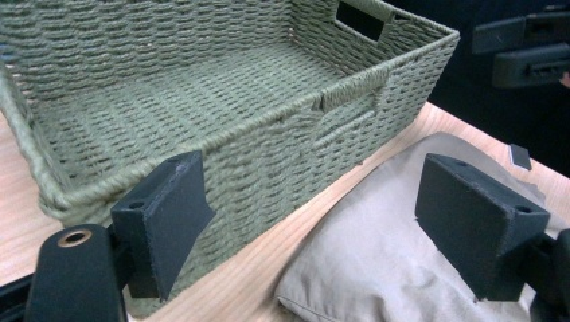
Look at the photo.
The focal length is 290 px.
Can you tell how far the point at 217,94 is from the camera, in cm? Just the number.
36.3
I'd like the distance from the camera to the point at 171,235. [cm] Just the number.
7.6
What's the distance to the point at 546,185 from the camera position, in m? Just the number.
0.339
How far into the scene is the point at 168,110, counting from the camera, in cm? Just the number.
32.9
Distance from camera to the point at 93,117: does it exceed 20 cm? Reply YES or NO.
YES
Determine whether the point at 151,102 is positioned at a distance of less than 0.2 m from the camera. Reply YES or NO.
NO
